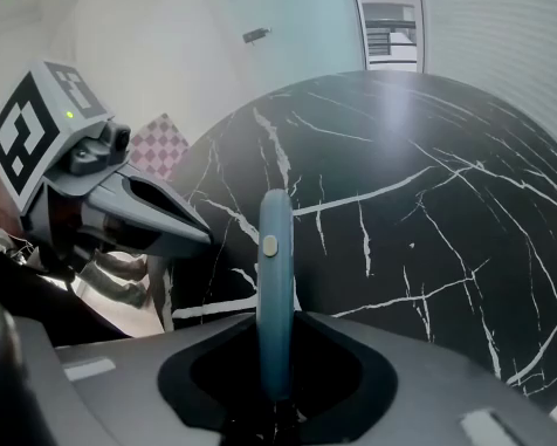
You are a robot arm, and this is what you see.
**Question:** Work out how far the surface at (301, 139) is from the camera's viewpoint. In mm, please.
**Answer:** Its depth is about 241mm.

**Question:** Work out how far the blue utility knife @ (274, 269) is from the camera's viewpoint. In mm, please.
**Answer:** Its depth is about 89mm.

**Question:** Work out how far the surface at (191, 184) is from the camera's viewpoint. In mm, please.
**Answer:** Its depth is about 271mm.

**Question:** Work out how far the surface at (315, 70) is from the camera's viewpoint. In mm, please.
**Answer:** Its depth is about 1234mm.

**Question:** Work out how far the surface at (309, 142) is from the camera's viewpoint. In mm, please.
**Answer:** Its depth is about 230mm.

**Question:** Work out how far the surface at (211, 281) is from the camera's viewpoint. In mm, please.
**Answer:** Its depth is about 144mm.

